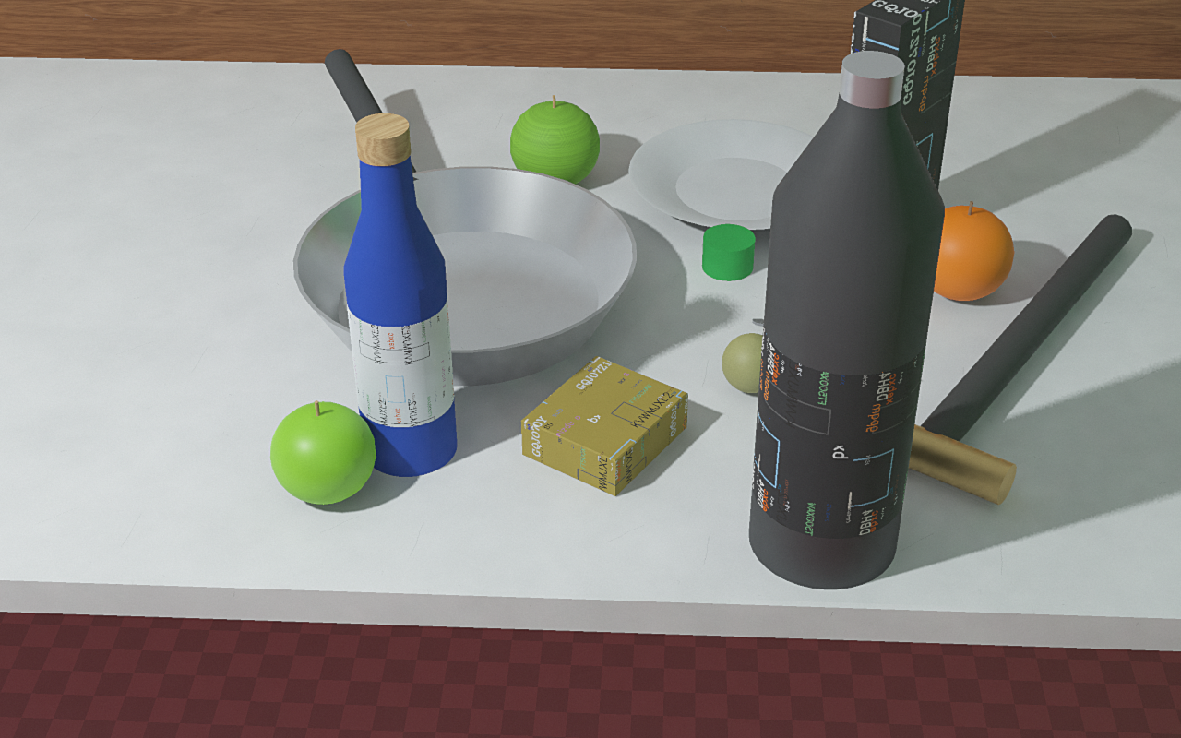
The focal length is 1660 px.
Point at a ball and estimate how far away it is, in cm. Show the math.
Location: (743, 362)
Edge pixels: (739, 390), (743, 333)
Apparent span = sqrt((743 - 739)^2 + (390 - 333)^2) = 57 px
Real span ≈ 3.7 cm
Depth = focal length * real span / apparent span = 1660 * 3.7 / 57 = 107.8 cm
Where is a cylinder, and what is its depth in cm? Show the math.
Location: (728, 252)
Edge pixels: (728, 224), (728, 280)
Apparent span = 280 - 224 = 56 px
Real span ≈ 4.3 cm
Depth = focal length * real span / apparent span = 1660 * 4.3 / 56 = 127.5 cm
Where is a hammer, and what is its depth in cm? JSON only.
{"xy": [1001, 367], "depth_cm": 109.1}
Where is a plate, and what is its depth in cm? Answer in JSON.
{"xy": [717, 170], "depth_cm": 133.7}
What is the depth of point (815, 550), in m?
0.943
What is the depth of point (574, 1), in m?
1.545
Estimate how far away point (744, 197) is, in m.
1.302
